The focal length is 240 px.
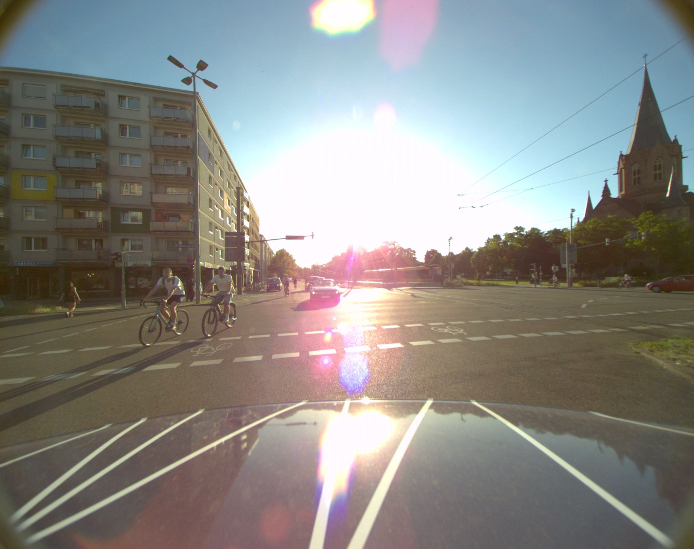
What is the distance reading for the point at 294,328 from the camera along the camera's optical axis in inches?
302

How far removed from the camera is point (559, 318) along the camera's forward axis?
869 centimetres

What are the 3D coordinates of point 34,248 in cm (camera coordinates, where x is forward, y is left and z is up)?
(2233, 2874, 264)

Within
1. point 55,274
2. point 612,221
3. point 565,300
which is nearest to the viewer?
point 565,300

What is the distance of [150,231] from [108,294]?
915 cm

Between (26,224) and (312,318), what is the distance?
31124mm

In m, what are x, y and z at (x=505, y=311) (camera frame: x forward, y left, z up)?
(10.65, -6.87, -1.47)

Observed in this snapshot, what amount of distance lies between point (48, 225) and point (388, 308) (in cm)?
3209

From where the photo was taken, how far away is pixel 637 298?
15.6 metres

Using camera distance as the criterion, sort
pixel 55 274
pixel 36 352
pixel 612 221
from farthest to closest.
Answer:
pixel 612 221 > pixel 55 274 > pixel 36 352

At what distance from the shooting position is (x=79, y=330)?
327 inches

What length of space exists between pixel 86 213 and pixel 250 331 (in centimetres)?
2900

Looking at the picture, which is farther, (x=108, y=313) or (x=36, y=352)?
(x=108, y=313)

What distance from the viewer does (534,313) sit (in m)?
9.80

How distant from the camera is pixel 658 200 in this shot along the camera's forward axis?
73.2 metres

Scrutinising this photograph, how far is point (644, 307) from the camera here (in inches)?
414

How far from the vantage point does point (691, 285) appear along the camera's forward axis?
18768 millimetres

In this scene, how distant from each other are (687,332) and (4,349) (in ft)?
58.2

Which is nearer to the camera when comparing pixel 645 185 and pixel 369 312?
pixel 369 312

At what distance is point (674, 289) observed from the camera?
19538 millimetres

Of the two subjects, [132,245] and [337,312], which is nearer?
[337,312]

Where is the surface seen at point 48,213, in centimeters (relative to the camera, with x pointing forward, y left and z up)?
(2242, 2763, 588)

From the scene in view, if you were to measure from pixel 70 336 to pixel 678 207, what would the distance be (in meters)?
114
